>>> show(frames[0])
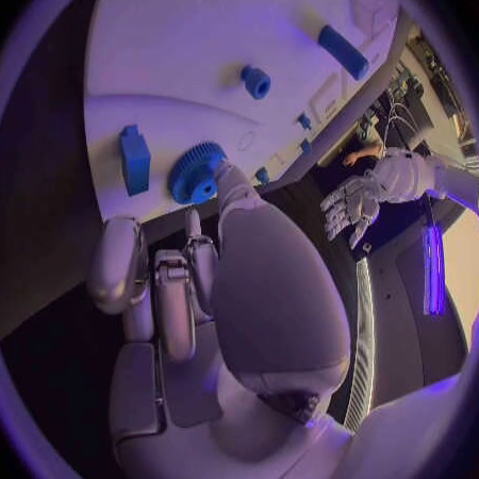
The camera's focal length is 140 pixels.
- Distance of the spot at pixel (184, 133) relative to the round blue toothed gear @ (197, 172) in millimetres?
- 30 mm.
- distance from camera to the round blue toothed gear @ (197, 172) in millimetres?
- 110 mm.
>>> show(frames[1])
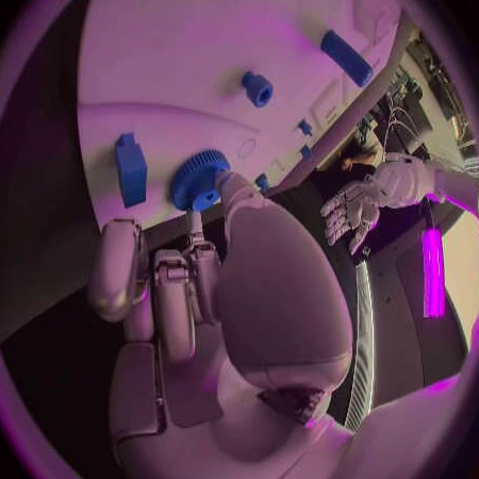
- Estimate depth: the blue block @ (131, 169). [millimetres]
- 47 mm.
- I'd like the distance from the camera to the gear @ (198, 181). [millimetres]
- 111 mm.
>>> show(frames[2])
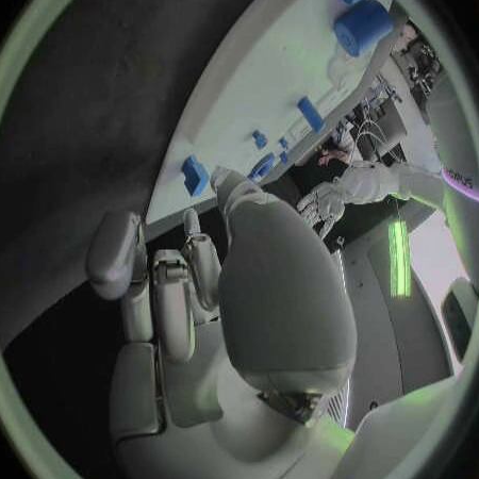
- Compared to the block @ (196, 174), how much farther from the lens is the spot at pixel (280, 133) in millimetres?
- 96 mm.
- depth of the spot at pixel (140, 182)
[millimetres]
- 99 mm.
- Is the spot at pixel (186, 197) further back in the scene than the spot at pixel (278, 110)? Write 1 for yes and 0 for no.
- 1
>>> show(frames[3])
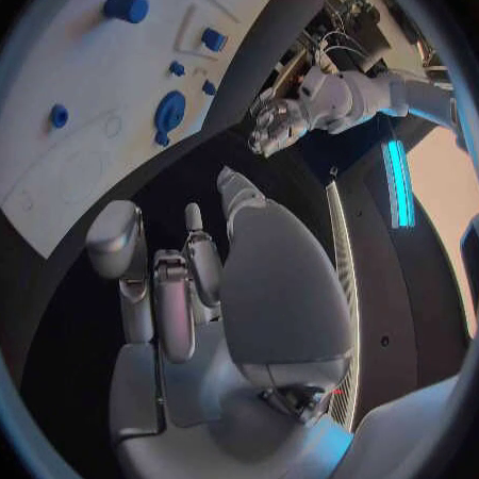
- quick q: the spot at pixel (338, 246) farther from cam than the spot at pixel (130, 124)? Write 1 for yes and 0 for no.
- 1
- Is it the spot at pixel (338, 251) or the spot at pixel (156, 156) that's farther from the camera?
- The spot at pixel (338, 251).
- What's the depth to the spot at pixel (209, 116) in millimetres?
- 332 mm.
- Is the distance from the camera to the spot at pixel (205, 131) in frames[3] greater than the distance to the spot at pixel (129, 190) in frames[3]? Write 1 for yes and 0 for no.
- 1
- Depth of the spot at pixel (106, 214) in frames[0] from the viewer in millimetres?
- 84 mm.
